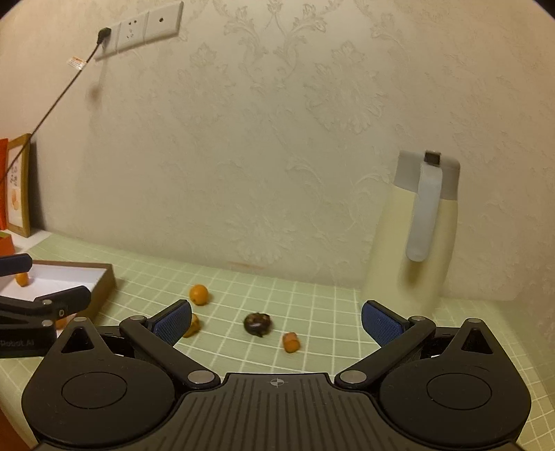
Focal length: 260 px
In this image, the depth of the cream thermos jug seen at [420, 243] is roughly 26.1 centimeters.
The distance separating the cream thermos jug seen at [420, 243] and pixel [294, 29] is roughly 40.4 centimeters.
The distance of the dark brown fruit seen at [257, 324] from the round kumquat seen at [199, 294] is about 11.3 centimeters.
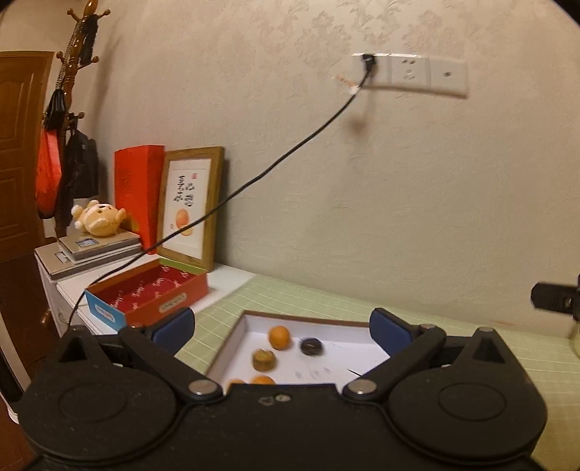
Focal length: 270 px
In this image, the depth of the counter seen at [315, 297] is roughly 61.3 centimeters.
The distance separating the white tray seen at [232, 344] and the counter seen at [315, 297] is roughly 25.9 centimeters.
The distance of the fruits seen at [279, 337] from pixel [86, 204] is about 115.0 centimeters.
